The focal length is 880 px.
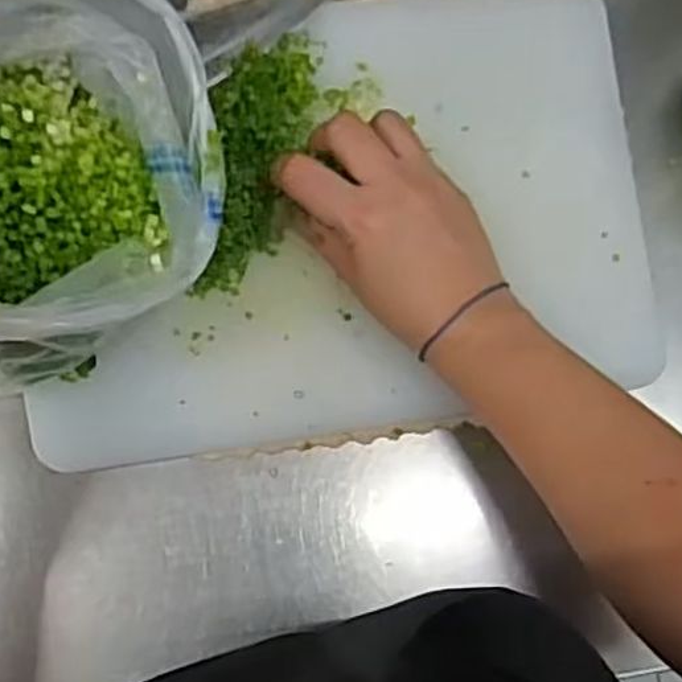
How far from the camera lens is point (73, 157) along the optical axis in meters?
0.413

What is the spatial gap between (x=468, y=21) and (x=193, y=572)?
0.317 meters

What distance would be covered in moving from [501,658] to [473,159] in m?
0.268

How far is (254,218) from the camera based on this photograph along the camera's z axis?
17.92 inches

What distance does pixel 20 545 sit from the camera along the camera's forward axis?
0.435 meters

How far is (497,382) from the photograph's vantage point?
0.406 meters

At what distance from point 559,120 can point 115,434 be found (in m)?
0.279

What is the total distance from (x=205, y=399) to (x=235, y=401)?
15 mm

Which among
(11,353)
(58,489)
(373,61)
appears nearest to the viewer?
(11,353)

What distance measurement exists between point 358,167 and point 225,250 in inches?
3.16

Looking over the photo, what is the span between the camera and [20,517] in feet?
1.430

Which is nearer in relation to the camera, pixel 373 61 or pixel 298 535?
pixel 298 535

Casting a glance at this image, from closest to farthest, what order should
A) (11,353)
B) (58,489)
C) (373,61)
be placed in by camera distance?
(11,353), (58,489), (373,61)

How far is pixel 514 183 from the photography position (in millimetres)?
483

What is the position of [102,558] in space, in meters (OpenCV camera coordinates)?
(-0.117, 0.108, 0.435)

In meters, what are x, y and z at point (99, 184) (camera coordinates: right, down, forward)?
(-0.102, -0.063, 0.414)

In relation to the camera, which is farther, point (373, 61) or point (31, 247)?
point (373, 61)

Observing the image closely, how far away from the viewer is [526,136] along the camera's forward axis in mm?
484

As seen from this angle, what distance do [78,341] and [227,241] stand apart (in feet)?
0.295

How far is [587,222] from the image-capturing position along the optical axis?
0.482 m

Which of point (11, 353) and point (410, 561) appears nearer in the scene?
point (11, 353)

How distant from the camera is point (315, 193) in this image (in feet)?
1.372

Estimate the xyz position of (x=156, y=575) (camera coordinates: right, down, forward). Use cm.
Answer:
(-9.1, 11.7, 43.2)
